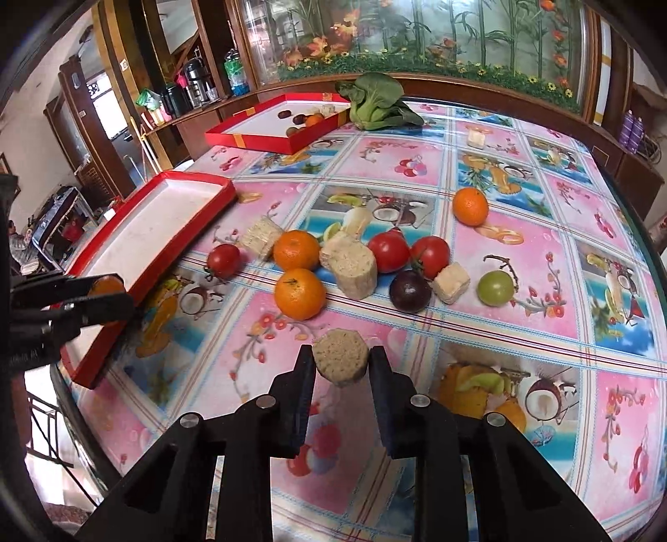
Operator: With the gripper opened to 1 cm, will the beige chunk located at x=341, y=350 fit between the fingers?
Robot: no
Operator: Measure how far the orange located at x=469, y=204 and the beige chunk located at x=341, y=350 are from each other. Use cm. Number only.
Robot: 17.4
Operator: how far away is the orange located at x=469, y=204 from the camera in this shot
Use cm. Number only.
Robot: 19.7
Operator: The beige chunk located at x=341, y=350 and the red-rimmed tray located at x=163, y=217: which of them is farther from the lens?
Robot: red-rimmed tray
